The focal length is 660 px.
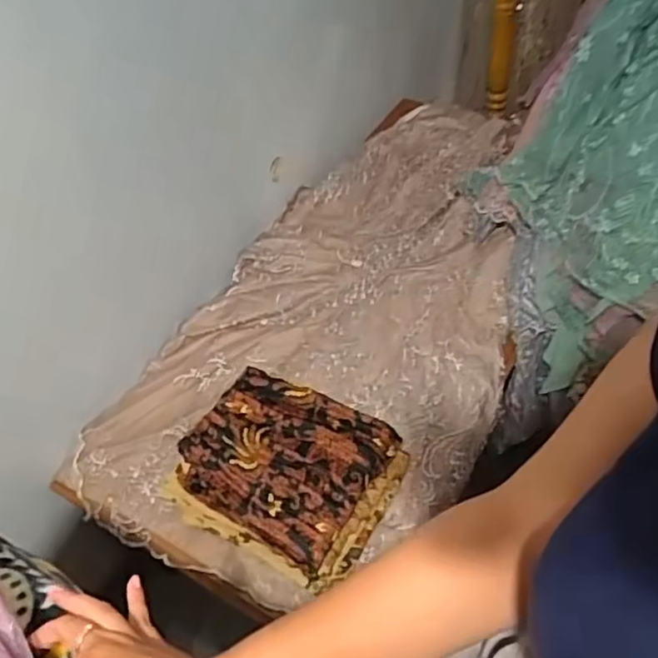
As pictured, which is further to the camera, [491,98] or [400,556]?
[491,98]

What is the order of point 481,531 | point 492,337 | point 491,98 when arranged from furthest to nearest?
point 491,98 > point 492,337 > point 481,531

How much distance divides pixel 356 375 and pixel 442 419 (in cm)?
16.3

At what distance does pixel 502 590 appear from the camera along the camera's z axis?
0.37 metres

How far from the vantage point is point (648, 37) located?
107.6 cm

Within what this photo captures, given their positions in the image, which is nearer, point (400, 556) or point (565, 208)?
point (400, 556)

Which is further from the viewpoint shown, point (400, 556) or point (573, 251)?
point (573, 251)

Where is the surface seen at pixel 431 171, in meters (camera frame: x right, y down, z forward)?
(0.230, -0.352, 1.463)

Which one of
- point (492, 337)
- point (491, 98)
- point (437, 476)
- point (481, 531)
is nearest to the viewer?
point (481, 531)

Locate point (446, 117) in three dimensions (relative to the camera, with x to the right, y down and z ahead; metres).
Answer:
(0.280, -0.506, 1.570)

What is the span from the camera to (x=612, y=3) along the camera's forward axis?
1150 millimetres

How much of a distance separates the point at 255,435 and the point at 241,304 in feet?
1.15

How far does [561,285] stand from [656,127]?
28.3cm

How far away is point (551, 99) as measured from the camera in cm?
121.7

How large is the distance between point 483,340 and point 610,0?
64.1 centimetres

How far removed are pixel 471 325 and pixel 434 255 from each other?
195mm

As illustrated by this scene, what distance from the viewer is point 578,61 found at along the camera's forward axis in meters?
1.18

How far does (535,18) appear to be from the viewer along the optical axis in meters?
1.79

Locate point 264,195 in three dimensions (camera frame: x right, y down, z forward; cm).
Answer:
(-13.1, -27.2, 133.4)

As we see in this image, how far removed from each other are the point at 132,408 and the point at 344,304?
1.364ft

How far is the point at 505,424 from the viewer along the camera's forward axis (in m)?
1.19

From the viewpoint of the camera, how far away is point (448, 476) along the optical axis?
0.99m

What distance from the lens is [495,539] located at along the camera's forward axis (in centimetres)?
37.5
